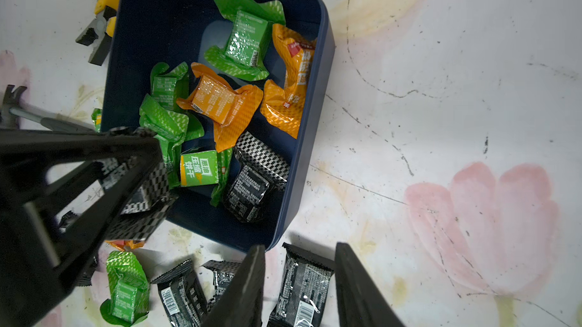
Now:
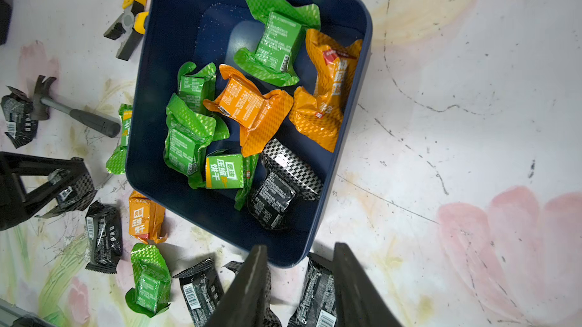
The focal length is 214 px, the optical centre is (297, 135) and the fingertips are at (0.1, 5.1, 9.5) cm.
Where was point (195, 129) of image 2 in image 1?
[168, 128]
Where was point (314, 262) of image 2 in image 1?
[291, 253]
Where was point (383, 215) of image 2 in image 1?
[355, 201]
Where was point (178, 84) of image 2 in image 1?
[151, 85]
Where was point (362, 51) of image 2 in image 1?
[319, 39]
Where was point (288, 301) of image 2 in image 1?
[269, 297]
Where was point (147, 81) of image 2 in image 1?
[118, 83]
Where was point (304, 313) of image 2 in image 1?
[284, 305]
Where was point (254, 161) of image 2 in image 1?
[229, 157]
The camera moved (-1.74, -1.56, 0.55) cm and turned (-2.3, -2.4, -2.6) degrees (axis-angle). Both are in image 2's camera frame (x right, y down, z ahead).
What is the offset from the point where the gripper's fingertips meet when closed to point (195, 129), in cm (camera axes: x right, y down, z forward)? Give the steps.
Same point in image 1: (168, 128)
Lens distortion: small
With the camera's turn undone = (168, 128) rotated by (2.3, 2.4, 2.6) degrees = (180, 114)
Parallax in x = 180 − 195 = -15 px
Pixels from centre = 180 − 297 = -117 px
Depth = (focal length × move right − pixels from centre × move ahead) ÷ parallax = (214 × (-1.74) − (-117) × 0.55) ÷ (-15) = (-372.36 − (-64.35)) ÷ (-15) = -308.01 ÷ (-15) = 20.5 cm
Right of the camera = (x − centre x) × depth ÷ focal length = (195 − 297) × 20.5 ÷ 214 = -9.8 cm
Down from the camera = (y − centre y) × depth ÷ focal length = (129 − 135) × 20.5 ÷ 214 = -0.6 cm
Offset = (right, down, depth) − fingertips = (-9.8, -0.6, 20.5) − (0.1, 5.1, 9.5) = (-9.9, -5.7, 11.0) cm
Between the fingers? no
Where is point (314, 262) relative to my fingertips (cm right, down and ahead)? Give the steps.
Same point in image 1: (291, 253)
Lens distortion: small
With the camera's turn undone = (291, 253) rotated by (2.3, 2.4, 2.6) degrees = (295, 242)
Parallax in y = 242 − 262 = -20 px
Pixels from centre = 242 − 135 = 107 px
Depth = (focal length × move down − pixels from centre × move ahead) ÷ parallax = (214 × (-1.56) − 107 × 0.55) ÷ (-20) = (-333.84 − 58.85) ÷ (-20) = -392.69 ÷ (-20) = 19.6 cm
Right of the camera ≈ 1.6 cm
Down from the camera ≈ 10.9 cm
Offset = (right, down, depth) − fingertips = (1.6, 10.9, 19.6) − (0.1, 5.1, 9.5) = (1.5, 5.8, 10.1) cm
Between the fingers? no
